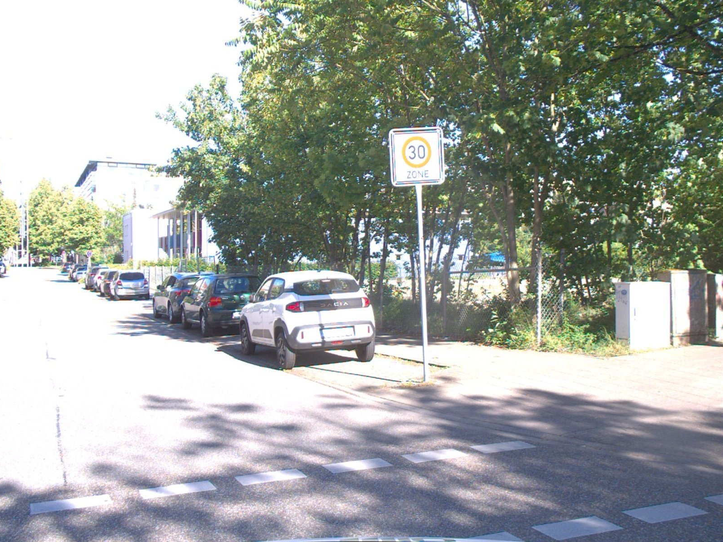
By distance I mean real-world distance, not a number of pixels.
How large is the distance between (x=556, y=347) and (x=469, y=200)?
19.6ft

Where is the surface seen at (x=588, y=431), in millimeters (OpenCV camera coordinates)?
(2104, 1420, 6779)

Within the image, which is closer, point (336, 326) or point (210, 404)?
point (210, 404)

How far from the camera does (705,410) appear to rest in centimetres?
732

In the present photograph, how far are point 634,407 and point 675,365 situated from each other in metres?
2.33

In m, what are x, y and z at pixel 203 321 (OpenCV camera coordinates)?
(-3.81, 1.17, 17.52)

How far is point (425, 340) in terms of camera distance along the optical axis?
566 inches

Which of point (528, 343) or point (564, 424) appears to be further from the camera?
point (528, 343)

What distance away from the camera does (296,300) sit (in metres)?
11.4

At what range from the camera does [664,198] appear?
14384 mm

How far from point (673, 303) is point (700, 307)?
1.79 ft

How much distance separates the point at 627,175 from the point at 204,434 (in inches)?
301

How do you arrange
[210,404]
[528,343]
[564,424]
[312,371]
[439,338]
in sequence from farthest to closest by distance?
1. [439,338]
2. [528,343]
3. [312,371]
4. [210,404]
5. [564,424]

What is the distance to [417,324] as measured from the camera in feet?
54.7

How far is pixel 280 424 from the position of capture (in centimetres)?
739

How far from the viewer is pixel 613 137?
1408cm

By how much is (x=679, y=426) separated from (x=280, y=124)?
16872 millimetres

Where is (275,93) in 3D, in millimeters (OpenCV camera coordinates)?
(-1674, -3288, 14170)

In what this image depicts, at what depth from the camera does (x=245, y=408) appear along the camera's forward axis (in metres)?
8.15

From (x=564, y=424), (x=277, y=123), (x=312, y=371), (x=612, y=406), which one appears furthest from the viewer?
(x=277, y=123)

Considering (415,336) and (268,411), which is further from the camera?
(415,336)

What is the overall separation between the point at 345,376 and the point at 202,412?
2885 millimetres

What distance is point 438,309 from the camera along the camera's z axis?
17556 mm
